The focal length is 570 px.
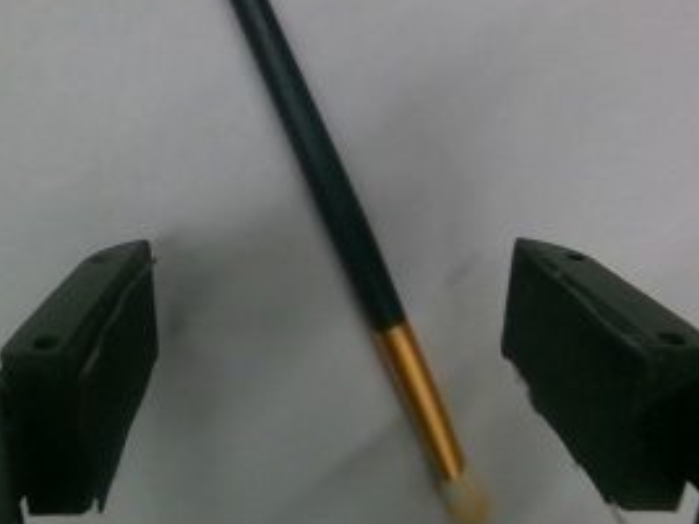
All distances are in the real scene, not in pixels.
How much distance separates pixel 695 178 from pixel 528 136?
0.04 meters

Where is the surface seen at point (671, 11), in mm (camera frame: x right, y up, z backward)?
(67, 53, -126)

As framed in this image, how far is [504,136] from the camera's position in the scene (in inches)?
4.79

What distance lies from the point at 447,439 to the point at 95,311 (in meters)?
0.08

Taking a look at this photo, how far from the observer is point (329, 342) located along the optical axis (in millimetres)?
120

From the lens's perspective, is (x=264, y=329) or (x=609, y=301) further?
(x=264, y=329)

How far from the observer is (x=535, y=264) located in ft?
0.29

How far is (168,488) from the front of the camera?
118mm

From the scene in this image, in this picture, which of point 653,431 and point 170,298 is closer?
point 653,431

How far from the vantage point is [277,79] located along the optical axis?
105 millimetres

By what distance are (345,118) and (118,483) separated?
0.292 feet

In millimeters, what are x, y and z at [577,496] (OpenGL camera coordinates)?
(53, -55, -141)

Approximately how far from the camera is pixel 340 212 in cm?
11.1

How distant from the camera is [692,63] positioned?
0.13 meters

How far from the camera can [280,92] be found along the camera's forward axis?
0.11 m

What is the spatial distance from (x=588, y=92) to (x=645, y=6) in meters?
0.02

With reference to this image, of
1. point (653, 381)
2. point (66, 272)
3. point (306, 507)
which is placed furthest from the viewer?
point (306, 507)
